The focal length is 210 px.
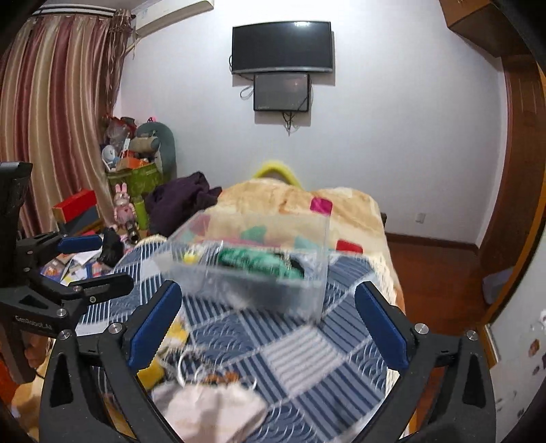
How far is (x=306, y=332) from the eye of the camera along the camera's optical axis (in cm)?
23.9

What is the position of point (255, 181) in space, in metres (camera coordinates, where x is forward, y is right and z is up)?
(0.937, -0.050, 0.204)

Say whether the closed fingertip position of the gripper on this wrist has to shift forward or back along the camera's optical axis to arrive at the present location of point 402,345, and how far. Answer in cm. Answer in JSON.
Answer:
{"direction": "back", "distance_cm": 7.2}

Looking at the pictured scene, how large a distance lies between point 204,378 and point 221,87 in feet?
5.670

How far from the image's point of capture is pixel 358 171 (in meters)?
1.424

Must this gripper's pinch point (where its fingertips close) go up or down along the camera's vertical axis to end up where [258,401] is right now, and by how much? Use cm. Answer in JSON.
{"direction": "down", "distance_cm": 12.3}

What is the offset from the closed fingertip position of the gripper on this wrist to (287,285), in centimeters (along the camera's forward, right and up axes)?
(9.9, 2.3, -2.9)

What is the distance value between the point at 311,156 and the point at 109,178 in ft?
5.490

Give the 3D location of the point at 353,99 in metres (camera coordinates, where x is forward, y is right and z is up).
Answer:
(1.191, 0.607, 0.886)

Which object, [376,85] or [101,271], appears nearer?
[101,271]

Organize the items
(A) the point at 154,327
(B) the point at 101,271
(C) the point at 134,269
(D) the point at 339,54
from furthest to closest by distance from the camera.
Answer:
(D) the point at 339,54
(B) the point at 101,271
(C) the point at 134,269
(A) the point at 154,327

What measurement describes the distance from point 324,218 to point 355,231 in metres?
0.393

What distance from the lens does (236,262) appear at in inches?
10.82

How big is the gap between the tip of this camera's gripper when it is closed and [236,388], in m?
0.125

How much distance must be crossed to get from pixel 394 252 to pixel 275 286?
1.609 m

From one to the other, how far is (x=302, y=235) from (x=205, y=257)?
0.172 meters

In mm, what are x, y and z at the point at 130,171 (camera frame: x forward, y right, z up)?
(1334, -1038, 419)

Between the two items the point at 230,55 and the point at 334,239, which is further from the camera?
the point at 230,55

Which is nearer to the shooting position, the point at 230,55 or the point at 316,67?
the point at 316,67

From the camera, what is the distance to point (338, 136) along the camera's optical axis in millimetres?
1347

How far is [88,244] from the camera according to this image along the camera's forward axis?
0.566ft

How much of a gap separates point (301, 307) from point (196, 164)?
5.638 ft

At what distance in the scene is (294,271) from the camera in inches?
10.39

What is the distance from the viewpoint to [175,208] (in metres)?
0.758

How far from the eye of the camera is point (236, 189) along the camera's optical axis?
912 mm

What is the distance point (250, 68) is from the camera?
118.5 cm

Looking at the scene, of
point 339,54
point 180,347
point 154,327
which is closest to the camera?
point 154,327
